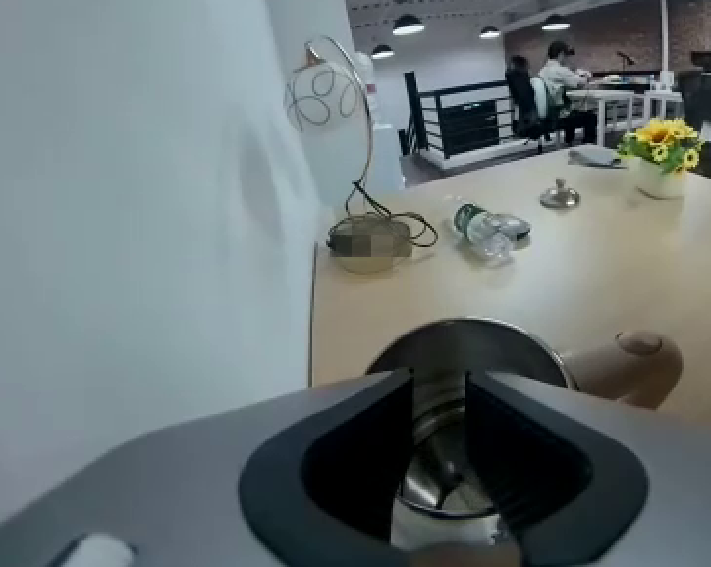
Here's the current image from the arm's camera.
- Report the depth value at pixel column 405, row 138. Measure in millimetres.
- 4952 millimetres.
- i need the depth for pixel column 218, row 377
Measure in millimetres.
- 215 millimetres.
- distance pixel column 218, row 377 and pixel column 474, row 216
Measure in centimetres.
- 43.7 centimetres.
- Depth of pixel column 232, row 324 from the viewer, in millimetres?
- 258 millimetres.
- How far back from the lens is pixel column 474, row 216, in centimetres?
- 47.3 centimetres.
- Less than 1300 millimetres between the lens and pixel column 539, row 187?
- Yep.
